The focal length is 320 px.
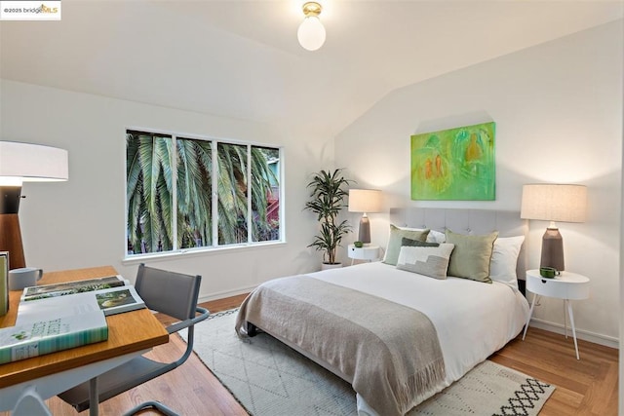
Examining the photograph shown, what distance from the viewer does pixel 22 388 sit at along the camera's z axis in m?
0.80

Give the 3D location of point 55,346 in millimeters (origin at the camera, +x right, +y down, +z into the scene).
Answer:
(-709, 382, 886)

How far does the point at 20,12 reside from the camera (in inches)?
89.6

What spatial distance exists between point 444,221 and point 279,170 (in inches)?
91.5

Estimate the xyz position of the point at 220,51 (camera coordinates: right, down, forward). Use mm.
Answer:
(-860, -1482, 3029)

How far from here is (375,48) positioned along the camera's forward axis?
3178mm

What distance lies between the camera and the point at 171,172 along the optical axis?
12.3ft

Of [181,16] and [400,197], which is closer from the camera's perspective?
[181,16]

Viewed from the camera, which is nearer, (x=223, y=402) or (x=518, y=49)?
(x=223, y=402)

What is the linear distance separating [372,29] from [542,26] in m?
1.41

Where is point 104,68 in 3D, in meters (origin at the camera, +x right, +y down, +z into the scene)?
(-1.85, -1.24, 2.86)

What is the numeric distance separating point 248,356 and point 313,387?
2.12 feet

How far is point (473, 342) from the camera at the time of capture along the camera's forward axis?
2.20m

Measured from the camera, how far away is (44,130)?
286 centimetres

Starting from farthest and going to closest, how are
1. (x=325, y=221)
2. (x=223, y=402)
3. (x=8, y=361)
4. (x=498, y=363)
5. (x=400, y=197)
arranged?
(x=325, y=221) > (x=400, y=197) > (x=498, y=363) > (x=223, y=402) > (x=8, y=361)

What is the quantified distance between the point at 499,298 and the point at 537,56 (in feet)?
7.39

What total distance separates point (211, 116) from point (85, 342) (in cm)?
335

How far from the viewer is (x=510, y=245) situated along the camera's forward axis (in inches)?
116

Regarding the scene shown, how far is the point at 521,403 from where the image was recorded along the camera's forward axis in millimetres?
1904

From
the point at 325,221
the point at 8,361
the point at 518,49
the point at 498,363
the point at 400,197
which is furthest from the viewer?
the point at 325,221

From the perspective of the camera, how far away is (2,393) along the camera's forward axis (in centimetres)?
78

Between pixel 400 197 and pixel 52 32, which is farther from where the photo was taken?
pixel 400 197

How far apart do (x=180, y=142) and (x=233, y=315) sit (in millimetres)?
2099
